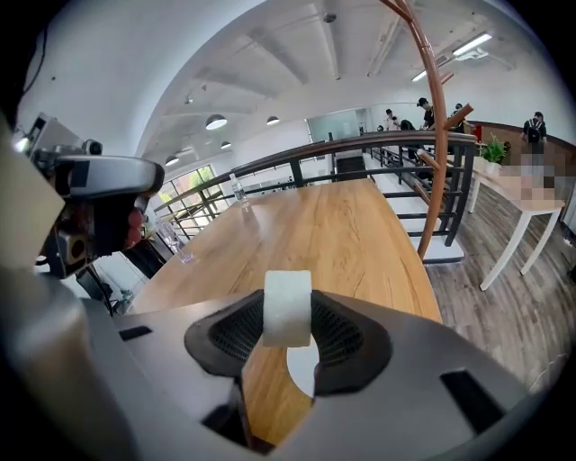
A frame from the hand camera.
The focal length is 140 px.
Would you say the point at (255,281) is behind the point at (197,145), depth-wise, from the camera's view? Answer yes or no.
no

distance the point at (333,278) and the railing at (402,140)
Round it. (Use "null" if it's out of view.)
0.90 m

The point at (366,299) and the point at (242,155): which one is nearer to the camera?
the point at (366,299)

